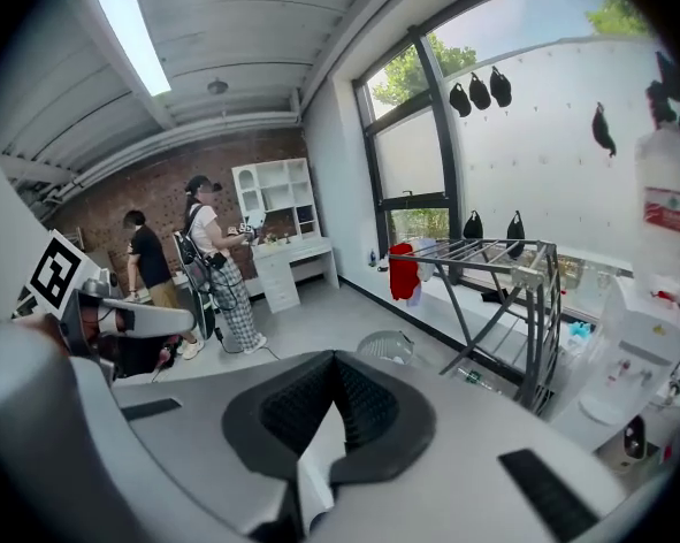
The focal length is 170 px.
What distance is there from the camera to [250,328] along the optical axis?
4.883 ft

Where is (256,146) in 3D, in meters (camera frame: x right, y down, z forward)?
(-1.211, -1.816, 2.044)

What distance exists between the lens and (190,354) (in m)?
1.41

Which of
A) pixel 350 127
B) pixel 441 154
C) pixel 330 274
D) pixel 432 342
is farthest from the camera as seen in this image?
pixel 330 274

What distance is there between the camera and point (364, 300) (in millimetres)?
2088

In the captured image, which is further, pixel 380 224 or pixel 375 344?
pixel 380 224

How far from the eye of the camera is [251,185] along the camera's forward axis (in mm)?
1964

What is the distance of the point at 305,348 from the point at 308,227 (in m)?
1.70

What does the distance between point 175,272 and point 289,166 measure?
223.7 centimetres

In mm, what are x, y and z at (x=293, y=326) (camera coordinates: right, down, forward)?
(-506, 605, 1837)

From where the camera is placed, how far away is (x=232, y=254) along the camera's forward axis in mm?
2268

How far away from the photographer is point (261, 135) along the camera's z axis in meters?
2.03

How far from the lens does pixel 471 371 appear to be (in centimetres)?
87.8

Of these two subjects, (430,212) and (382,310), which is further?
(382,310)

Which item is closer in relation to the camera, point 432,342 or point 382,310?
point 432,342

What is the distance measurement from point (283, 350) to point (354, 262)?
4.278 feet

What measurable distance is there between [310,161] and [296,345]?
8.492 ft

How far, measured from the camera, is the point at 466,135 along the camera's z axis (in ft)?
2.89

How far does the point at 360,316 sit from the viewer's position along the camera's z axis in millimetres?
1812

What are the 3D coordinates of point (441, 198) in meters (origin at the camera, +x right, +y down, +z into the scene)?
(0.798, -0.571, 1.201)

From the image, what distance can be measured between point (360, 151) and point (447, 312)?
1.77 metres

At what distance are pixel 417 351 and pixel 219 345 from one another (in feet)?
6.54

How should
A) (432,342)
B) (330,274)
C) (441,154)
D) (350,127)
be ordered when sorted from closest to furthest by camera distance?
(441,154), (432,342), (350,127), (330,274)
